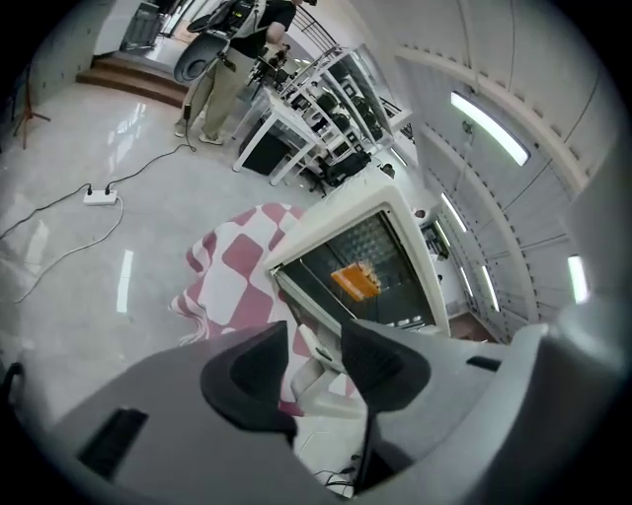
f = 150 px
**Now find how far the surface at (177, 239) is from the surface at (282, 156). In m, please. No need to be exact. Leave out the unit.**
1.41

**Now find how far the surface at (382, 122) is from the surface at (300, 340). In m, please. No need to be exact. Leave out the unit.**
3.62

**Now find how far the surface at (216, 283) is from the surface at (219, 135). In m, please. No need to be exact. Leave out the unit.**
2.05

